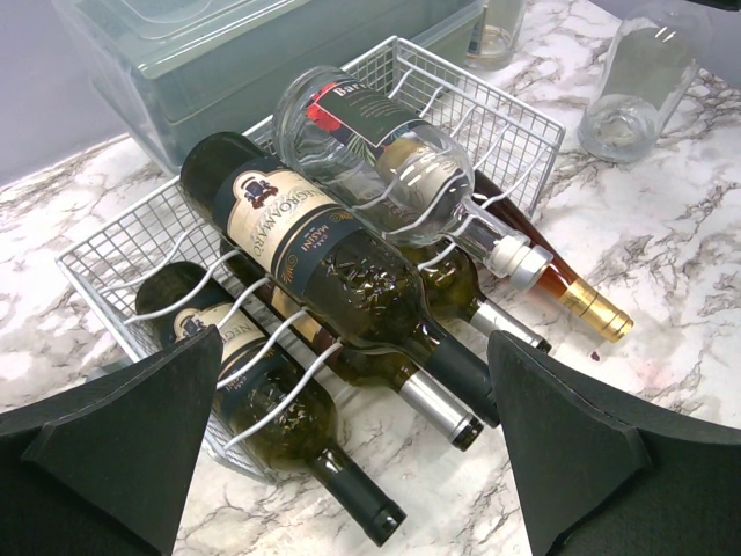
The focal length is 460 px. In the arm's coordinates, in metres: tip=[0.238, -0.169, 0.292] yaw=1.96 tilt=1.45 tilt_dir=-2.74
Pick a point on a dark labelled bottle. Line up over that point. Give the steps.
Dark labelled bottle: at (391, 370)
Where the gripper would land: (379, 484)
Offset right in the picture ~ 0.013 m
Offset up in the picture ~ 0.078 m
Picture right, in the arm's axes = (cos(yaw), sin(yaw)) = (cos(1.96), sin(1.96)) = (-0.379, 0.925)
Picture up, in the arm's axes = (-sin(yaw), cos(yaw)) = (-0.925, -0.379)
Move = offset right * picture right + offset up * picture up = 0.013 * (-0.379, 0.925) + 0.078 * (-0.925, -0.379) = (-0.077, -0.018) m
New position = tip + move = (0.238, -0.169) + (-0.077, -0.018) = (0.161, -0.187) m
Length of the move = sqrt((-0.077)**2 + (-0.018)**2) = 0.079 m
Lined up before the move (within 0.02 m)? 0.079 >= 0.02, so no
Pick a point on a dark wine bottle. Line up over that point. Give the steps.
Dark wine bottle: at (454, 292)
Where the gripper would land: (379, 484)
Offset right in the picture ~ 0.069 m
Offset up in the picture ~ 0.148 m
Picture right, in the arm's axes = (cos(yaw), sin(yaw)) = (cos(1.96), sin(1.96)) = (-0.379, 0.925)
Picture up, in the arm's axes = (-sin(yaw), cos(yaw)) = (-0.925, -0.379)
Move = offset right * picture right + offset up * picture up = 0.069 * (-0.379, 0.925) + 0.148 * (-0.925, -0.379) = (-0.163, 0.008) m
New position = tip + move = (0.238, -0.169) + (-0.163, 0.008) = (0.075, -0.161) m
Length of the move = sqrt((-0.163)**2 + 0.008**2) = 0.163 m
Lined up before the move (within 0.02 m)? 0.163 >= 0.02, so no
